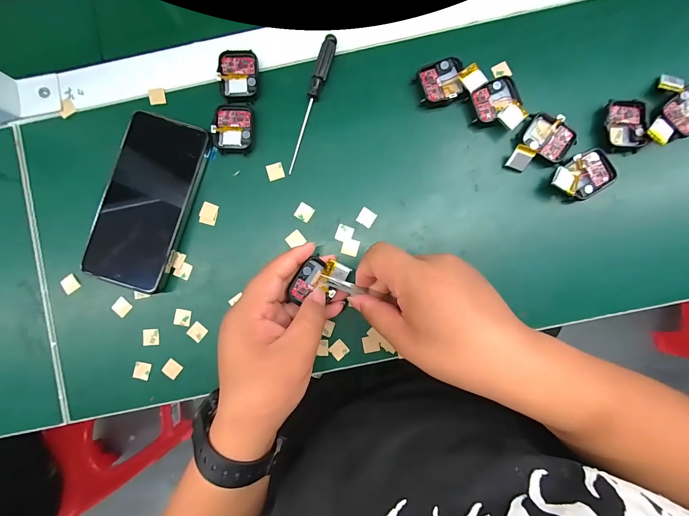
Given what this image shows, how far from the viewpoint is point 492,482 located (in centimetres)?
19.8

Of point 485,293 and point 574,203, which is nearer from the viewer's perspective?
point 485,293

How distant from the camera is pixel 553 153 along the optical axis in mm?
272

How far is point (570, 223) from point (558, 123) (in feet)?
0.305

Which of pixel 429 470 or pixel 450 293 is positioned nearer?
pixel 450 293

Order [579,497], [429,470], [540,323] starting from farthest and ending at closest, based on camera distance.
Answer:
[540,323], [429,470], [579,497]

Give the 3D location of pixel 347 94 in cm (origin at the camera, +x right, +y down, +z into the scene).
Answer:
(0.3, -15.8, 28.4)

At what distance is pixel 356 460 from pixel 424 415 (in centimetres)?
7.4

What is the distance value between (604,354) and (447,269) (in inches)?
37.34

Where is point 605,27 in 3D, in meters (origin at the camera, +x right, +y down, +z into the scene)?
(0.275, -0.243, 0.310)

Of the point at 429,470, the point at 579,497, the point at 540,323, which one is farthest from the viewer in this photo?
the point at 540,323

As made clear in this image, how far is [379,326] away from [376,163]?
0.508 ft

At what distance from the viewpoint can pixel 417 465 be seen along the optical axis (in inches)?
8.73

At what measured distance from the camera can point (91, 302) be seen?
289 millimetres

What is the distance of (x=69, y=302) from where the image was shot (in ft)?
0.947

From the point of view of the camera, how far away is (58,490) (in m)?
0.551

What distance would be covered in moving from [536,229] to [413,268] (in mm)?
168

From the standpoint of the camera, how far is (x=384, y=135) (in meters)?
0.282

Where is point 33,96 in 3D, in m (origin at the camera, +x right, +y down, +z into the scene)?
(-0.303, -0.157, 0.286)

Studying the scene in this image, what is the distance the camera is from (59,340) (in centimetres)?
28.8

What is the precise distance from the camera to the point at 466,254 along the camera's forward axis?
280 millimetres

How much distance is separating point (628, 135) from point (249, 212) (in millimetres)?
362
